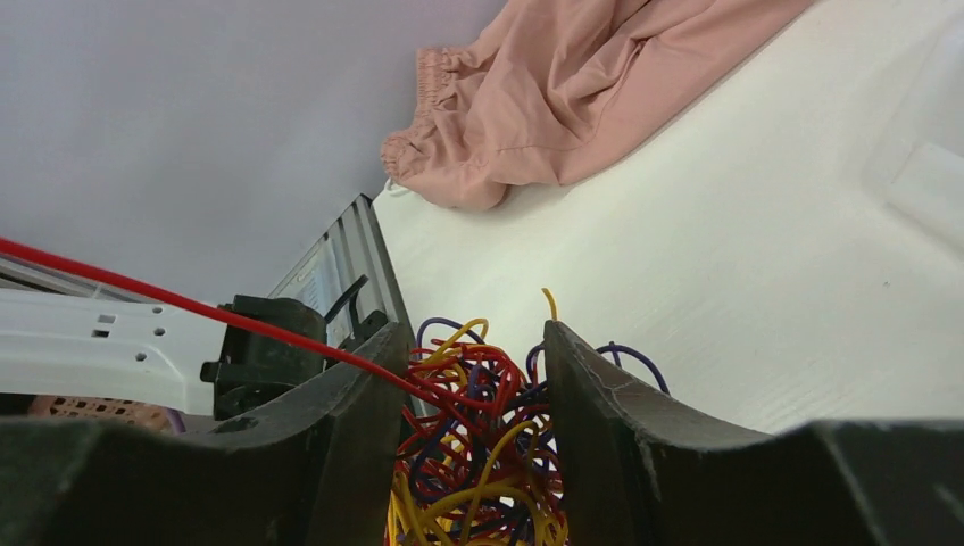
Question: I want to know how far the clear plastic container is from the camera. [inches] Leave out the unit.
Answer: 8.2

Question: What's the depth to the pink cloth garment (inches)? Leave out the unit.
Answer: 15.6

